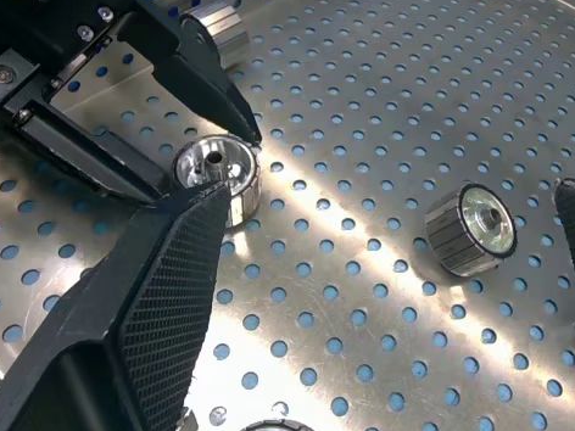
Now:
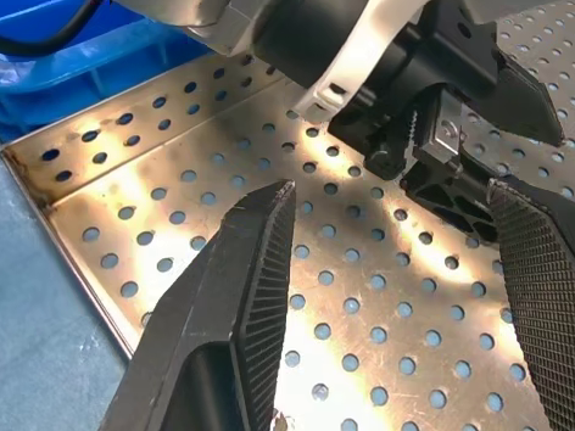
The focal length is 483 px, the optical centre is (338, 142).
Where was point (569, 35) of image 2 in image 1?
[433, 11]
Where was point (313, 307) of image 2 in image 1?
hidden
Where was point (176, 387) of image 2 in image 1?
on the gripper
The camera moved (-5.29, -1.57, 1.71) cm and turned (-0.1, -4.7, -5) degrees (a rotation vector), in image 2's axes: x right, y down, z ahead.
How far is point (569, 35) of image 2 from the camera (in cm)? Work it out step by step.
Match in image 1: (433, 11)
Lens distortion: small
With the camera's turn undone = (433, 11) rotated by (0.1, 4.7, 5) degrees = (486, 18)
Shift in x = 486 - 569 = -83 px
Pixels from centre = 486 - 338 = 148 px
Depth = (focal length * move right - pixels from centre * move ahead) / shift = (483 * (-5.29) - 148 * 1.71) / (-83) = (-2555.07 - 253.08) / (-83) = -2808.15 / (-83) = 33.8 cm
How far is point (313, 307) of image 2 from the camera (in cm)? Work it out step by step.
Match in image 1: hidden, so can't triangulate
Depth ~ 19.3 cm
